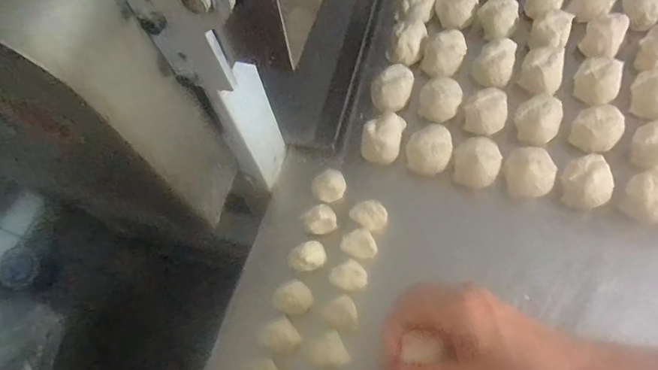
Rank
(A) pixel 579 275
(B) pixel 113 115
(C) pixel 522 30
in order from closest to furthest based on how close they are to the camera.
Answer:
(B) pixel 113 115 → (A) pixel 579 275 → (C) pixel 522 30

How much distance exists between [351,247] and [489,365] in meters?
0.195

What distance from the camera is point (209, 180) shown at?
1.309ft

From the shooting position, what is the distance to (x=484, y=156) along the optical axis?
46.1cm

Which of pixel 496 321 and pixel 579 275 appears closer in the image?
pixel 496 321

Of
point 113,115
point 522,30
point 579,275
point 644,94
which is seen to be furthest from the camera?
point 522,30

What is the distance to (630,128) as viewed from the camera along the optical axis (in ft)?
1.578

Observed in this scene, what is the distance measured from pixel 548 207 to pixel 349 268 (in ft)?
0.727

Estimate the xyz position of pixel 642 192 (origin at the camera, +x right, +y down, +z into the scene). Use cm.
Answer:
(30.2, 0.8, 42.9)

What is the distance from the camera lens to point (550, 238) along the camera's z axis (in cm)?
45.9

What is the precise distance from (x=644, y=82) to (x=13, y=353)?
0.702 m

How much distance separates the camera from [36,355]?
1.448ft

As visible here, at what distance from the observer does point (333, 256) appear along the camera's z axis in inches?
18.40

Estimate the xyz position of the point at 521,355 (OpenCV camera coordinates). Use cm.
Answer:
(11.7, 10.4, 27.1)

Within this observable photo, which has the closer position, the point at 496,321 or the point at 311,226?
the point at 496,321

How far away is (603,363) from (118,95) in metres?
0.325

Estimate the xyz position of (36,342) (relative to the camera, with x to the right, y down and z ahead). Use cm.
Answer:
(-29.2, 15.7, 44.4)

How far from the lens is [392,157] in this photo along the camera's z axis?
1.590 feet

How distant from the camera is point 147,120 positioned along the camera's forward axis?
297 mm

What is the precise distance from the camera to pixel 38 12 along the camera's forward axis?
0.713ft

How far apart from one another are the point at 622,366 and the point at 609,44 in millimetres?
393

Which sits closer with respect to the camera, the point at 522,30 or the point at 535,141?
the point at 535,141

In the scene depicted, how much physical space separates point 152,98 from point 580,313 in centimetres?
42.1
